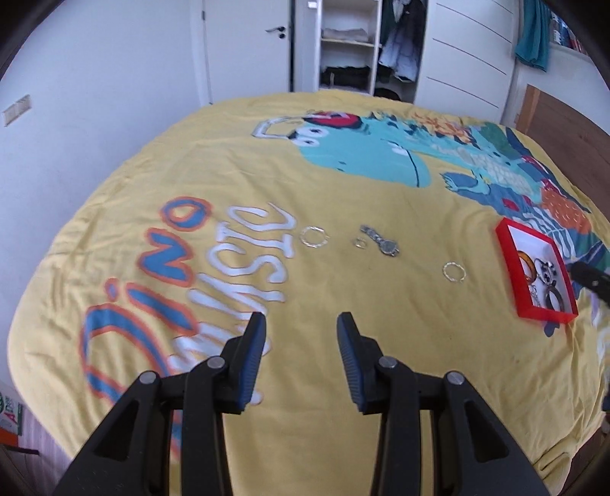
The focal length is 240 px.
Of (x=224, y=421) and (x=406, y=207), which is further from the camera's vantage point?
(x=406, y=207)

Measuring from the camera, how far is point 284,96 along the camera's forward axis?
91.7 cm

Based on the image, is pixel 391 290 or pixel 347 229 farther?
pixel 347 229

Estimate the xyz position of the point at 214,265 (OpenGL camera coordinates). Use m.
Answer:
(-0.114, -0.011, -0.289)

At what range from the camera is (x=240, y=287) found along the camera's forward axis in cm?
27.0

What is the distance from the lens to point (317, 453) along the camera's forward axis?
0.518 ft

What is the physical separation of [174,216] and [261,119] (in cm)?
50.8

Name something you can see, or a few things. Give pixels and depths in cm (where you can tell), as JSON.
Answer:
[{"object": "small ring", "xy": [360, 242]}, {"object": "silver watch", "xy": [381, 240], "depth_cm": 33.6}, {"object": "open wardrobe", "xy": [350, 45]}, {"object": "clear bracelet", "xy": [314, 236]}, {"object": "white door", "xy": [248, 49]}]

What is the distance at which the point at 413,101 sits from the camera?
1.150 m

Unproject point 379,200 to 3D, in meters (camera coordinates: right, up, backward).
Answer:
(0.135, 0.101, -0.390)

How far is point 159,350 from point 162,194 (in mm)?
322

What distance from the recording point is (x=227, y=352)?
0.282 feet

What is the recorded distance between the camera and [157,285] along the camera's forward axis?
26.1cm

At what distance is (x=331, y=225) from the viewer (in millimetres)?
353

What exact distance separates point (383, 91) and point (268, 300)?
1983 millimetres

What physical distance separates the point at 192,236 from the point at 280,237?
5.20 inches

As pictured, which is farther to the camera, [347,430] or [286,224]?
[286,224]

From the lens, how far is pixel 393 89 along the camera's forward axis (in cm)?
146.3
